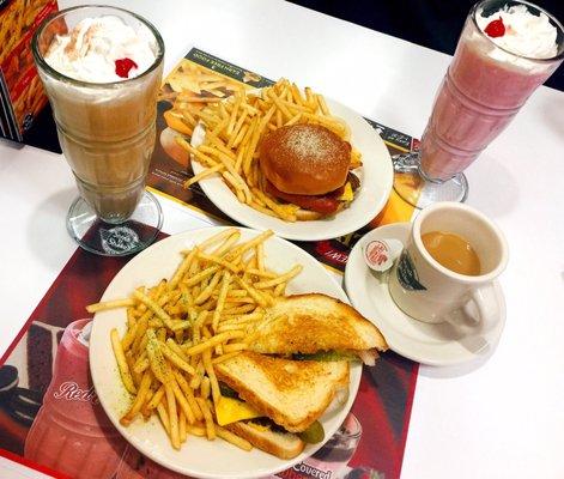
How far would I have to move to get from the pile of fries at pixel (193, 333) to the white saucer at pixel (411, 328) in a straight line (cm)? roughly 19 centimetres
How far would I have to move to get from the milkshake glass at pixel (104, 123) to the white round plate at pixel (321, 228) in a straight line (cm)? roughly 22 centimetres
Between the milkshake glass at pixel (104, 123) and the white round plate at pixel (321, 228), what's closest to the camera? the milkshake glass
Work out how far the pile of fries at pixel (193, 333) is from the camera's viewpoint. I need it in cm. roughly 62 centimetres
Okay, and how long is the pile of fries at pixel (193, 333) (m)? roughly 0.17 metres
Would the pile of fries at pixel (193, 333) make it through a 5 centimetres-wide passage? no
